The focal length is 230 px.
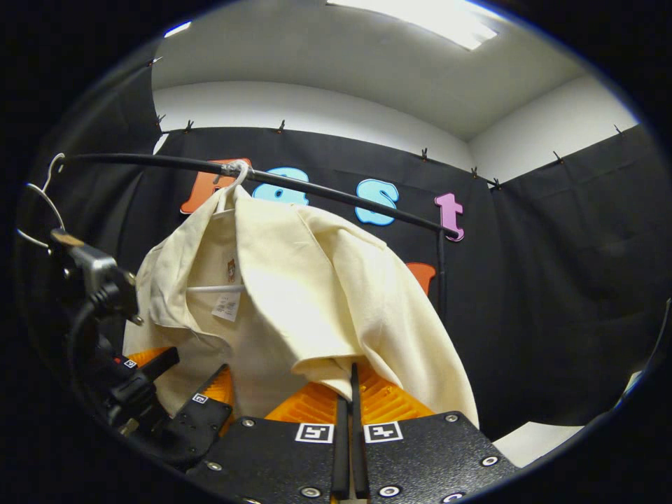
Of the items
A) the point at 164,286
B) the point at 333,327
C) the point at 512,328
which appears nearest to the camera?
the point at 333,327

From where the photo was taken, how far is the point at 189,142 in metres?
0.868

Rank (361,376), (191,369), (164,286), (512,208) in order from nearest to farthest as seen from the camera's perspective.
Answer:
(361,376), (191,369), (164,286), (512,208)

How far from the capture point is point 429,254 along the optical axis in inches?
38.35

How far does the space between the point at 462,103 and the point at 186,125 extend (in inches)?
100.96

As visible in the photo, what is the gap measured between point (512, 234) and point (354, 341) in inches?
56.83

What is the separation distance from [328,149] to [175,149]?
838 mm

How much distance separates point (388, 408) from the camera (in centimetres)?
7.7

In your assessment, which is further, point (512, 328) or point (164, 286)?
point (512, 328)

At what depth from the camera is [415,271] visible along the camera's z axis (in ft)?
3.033

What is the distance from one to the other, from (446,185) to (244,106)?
69.45 inches

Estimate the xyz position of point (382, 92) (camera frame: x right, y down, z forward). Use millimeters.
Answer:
(465, -1905, 1737)

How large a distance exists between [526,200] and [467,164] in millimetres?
1365

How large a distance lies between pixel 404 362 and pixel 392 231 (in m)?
0.887

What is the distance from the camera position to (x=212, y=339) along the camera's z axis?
181mm

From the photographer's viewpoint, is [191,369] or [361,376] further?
[191,369]

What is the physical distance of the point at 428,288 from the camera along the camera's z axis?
35.81 inches

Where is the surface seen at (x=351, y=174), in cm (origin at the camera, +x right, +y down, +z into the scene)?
(7.2, -41.1, 99.3)

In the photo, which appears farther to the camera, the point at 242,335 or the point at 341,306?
the point at 242,335

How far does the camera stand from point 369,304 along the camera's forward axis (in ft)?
0.441

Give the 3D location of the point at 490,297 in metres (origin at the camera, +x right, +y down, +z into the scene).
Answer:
(0.854, 0.280, 1.008)

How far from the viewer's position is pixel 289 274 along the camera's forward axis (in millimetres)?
159

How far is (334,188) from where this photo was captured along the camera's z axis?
956 mm
